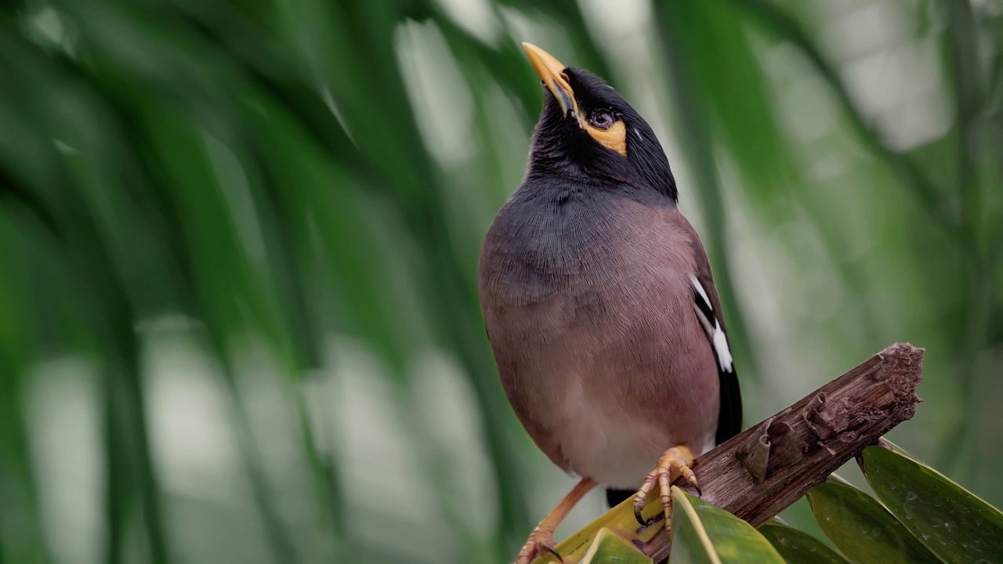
Operator: For a 200 mm opening, is the myna bird narrow enough? Answer yes or no.
Robot: yes
Operator: Please report the distance between the lens and the myna bird. Report lengths in mm. Roughly is fine.
Robot: 393 mm
